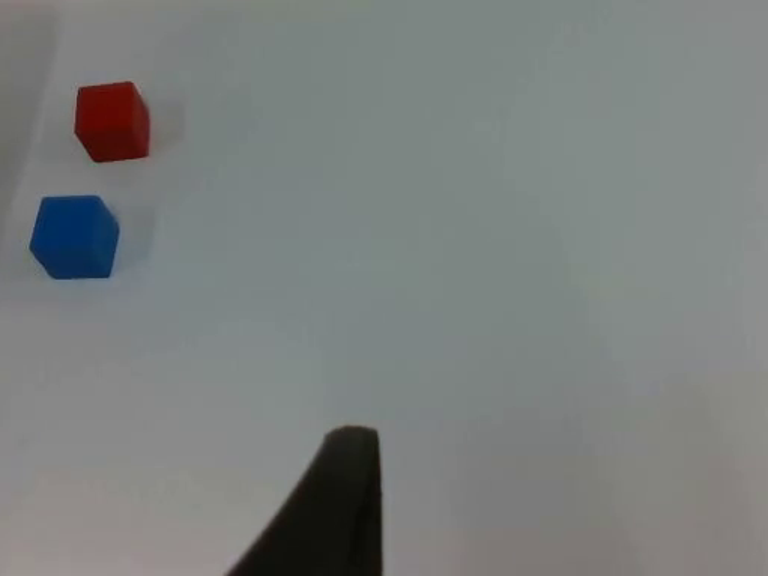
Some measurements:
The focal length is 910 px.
Suppose the gripper picks items starting from the bottom of the frame and working up. Which of the small blue block at 74,244 or the red block at 110,110 does it pick second?

the red block

If you scatter-plot the objects' pixel coordinates on matplotlib's default y-up axes without inverting them, which of the small blue block at 74,244 or the red block at 110,110 is plotted higher?

the small blue block

If this photo were printed mirror-reversed across a two-page spread, which page would the red block at 110,110 be on, right or left?

right

If the red block at 110,110 were knocked straight sideways toward the closer of the photo's left and right edges, which edge would it head for, right or left?

left

